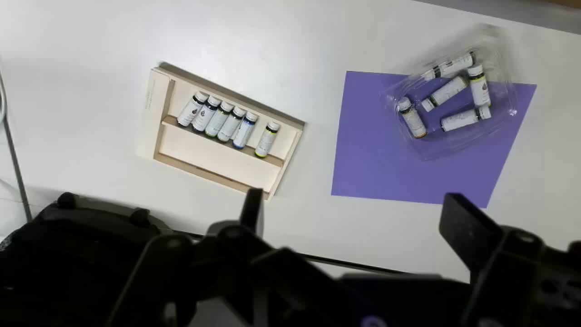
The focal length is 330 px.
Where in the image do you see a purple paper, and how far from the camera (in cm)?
[372,149], 65.4 cm

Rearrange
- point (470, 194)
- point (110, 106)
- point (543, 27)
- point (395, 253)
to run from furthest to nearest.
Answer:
point (395, 253) → point (470, 194) → point (110, 106) → point (543, 27)

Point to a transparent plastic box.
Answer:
[435, 144]

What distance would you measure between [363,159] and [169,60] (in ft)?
1.333

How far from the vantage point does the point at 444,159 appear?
657 mm

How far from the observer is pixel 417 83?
1.915 ft

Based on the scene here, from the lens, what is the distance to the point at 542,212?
2.314 ft

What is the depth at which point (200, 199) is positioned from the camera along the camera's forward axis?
28.96 inches

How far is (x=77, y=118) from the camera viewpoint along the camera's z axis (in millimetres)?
650

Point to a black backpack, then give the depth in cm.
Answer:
(68, 267), 63.0 cm

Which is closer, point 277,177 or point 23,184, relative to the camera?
point 277,177

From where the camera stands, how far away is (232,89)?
60.6 cm

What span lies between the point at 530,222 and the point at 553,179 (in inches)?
4.32

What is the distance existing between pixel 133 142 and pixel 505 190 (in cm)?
76.3

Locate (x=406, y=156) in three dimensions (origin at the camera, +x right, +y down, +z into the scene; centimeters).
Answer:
(22.7, -1.7, 65.8)

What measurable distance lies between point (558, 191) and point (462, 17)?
423 millimetres

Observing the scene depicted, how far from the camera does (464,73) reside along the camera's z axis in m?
0.565

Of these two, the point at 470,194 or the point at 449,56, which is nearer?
the point at 449,56

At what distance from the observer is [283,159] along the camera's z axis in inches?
26.44

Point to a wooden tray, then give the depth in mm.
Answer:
(202,171), 690 mm

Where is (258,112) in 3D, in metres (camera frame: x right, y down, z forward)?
(-0.060, -0.094, 0.603)
